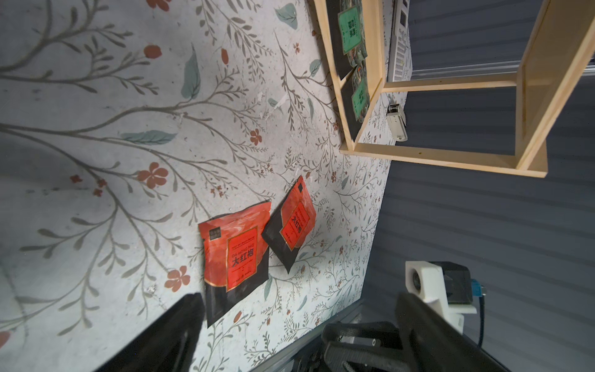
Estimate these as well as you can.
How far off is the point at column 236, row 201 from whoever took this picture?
0.19 m.
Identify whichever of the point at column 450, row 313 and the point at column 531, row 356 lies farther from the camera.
The point at column 531, row 356.
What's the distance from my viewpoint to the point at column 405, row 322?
0.09 m.
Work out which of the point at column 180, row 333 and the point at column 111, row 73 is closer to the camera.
The point at column 180, row 333.
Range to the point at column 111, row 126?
0.11 m.
